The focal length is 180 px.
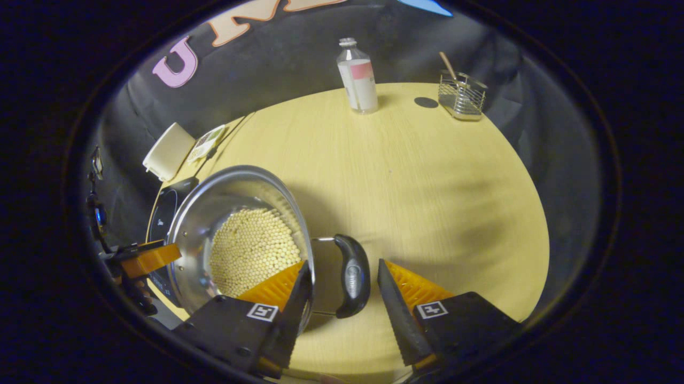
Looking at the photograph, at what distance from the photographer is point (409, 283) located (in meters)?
0.101

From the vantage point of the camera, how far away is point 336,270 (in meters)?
0.190

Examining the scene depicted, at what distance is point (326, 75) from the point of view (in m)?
0.376

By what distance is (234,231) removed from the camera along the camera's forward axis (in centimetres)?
23.7

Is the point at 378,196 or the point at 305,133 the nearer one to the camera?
the point at 378,196

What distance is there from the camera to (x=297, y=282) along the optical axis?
0.106 m

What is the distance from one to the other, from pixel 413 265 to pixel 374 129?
0.266 metres

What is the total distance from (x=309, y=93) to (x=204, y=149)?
400 millimetres

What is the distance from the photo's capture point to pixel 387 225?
20.6 cm

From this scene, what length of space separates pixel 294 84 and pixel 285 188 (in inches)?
17.87

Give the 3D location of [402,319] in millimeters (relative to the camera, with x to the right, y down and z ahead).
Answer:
(33, 78, 68)

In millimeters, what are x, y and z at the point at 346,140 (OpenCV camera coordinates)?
(5, -114, 296)

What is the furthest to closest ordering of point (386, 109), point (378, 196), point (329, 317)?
point (386, 109) → point (378, 196) → point (329, 317)

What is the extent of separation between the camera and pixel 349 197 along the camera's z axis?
237 millimetres

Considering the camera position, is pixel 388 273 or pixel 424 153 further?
pixel 424 153

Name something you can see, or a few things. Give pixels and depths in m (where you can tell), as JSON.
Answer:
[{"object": "bottle", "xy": [358, 77], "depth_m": 0.240}, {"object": "wire holder", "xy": [462, 96]}, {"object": "pot", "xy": [213, 208], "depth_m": 0.228}]

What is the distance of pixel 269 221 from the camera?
23.6 cm

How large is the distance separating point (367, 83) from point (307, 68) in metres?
0.240
